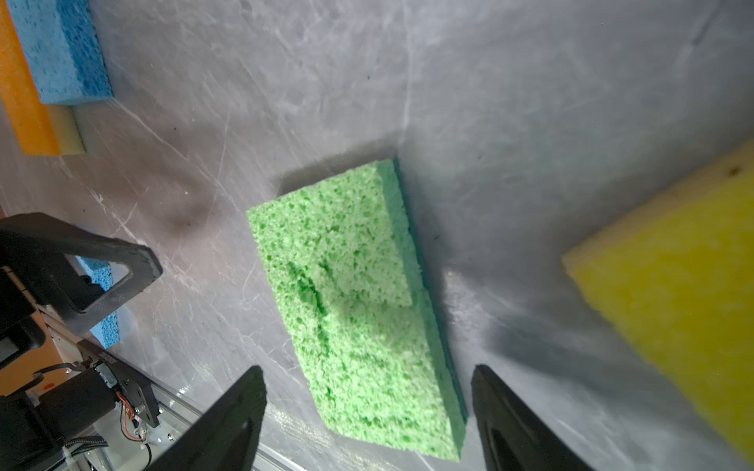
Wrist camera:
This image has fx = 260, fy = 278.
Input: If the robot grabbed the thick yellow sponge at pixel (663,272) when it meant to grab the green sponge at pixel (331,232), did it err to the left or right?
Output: right
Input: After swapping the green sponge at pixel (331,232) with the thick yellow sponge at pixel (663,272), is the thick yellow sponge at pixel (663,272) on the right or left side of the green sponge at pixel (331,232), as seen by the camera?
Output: left
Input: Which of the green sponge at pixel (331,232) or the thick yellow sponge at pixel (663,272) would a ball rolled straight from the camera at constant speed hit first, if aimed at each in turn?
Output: the thick yellow sponge
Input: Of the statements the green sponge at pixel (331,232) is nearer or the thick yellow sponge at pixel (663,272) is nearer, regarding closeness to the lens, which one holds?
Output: the thick yellow sponge is nearer
